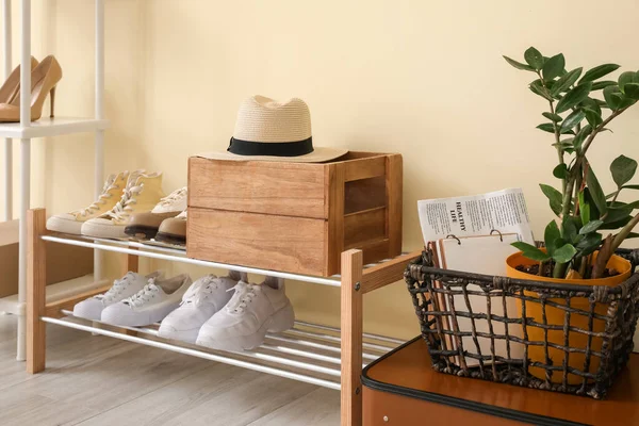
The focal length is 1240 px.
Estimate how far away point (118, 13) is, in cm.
310.1
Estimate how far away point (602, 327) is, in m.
2.107
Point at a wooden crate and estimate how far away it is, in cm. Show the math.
Location: (295, 212)
Edges: (189, 216), (399, 208)
Apparent size = √((399 - 189)² + (216 - 208)²) = 210 px
Real size ≈ 41.8 cm
Depth = focal length × real size / apparent size = 1240 × 41.8 / 210 = 246.8 cm
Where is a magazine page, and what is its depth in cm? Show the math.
Location: (476, 215)
Edges: (420, 218), (527, 213)
Apparent size = √((527 - 420)² + (218 - 213)²) = 107 px
Real size ≈ 19.9 cm
Depth = focal length × real size / apparent size = 1240 × 19.9 / 107 = 230.6 cm
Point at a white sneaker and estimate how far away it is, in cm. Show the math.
Location: (248, 317)
Edges: (198, 344), (285, 296)
Apparent size = √((285 - 198)² + (344 - 296)²) = 99 px
Real size ≈ 20.5 cm
Depth = focal length × real size / apparent size = 1240 × 20.5 / 99 = 256.8 cm
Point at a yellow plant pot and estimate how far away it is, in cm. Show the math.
Location: (560, 318)
Edges: (556, 382), (595, 254)
Apparent size = √((595 - 556)² + (382 - 254)²) = 134 px
Real size ≈ 23.0 cm
Depth = focal length × real size / apparent size = 1240 × 23.0 / 134 = 212.8 cm
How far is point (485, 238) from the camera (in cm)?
225.5
